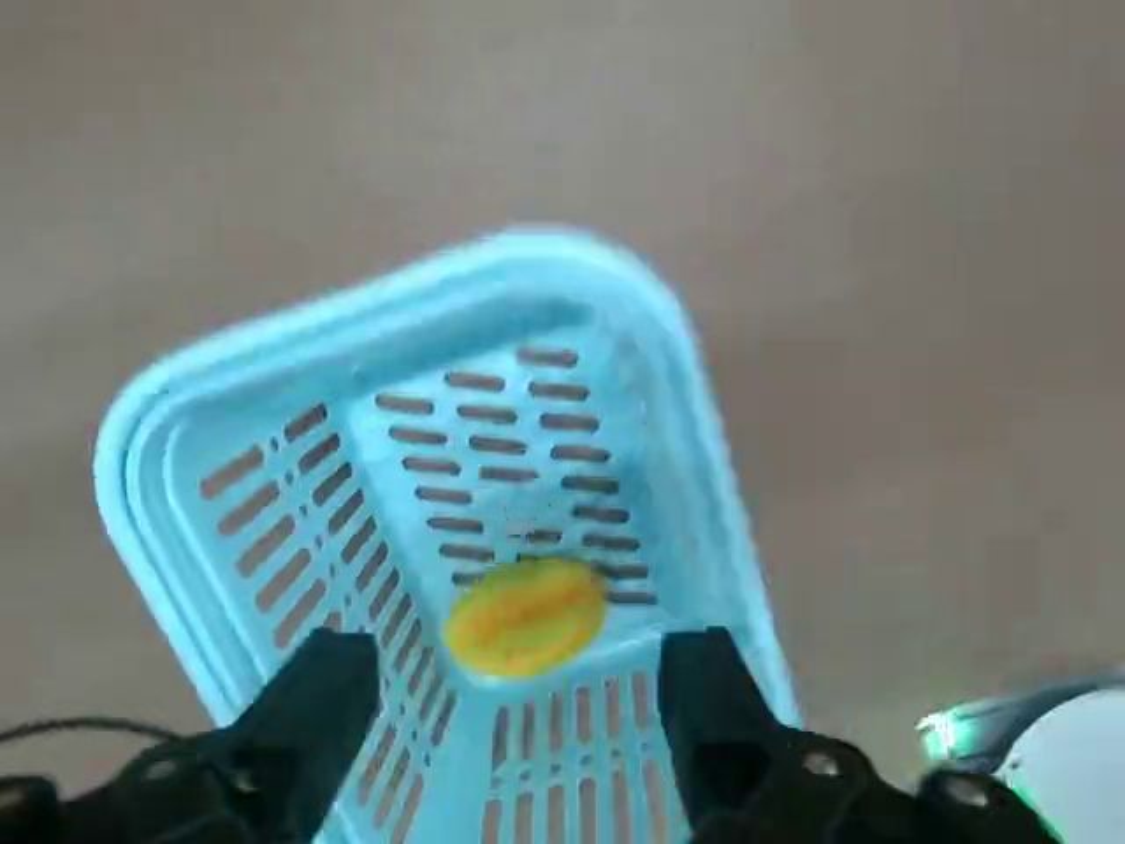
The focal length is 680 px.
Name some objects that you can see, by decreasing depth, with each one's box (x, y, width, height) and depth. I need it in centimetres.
white round device: [997, 689, 128, 155], 44.6 cm
light blue plastic basket: [95, 232, 701, 612], 41.9 cm
yellow oval object: [443, 557, 163, 120], 41.5 cm

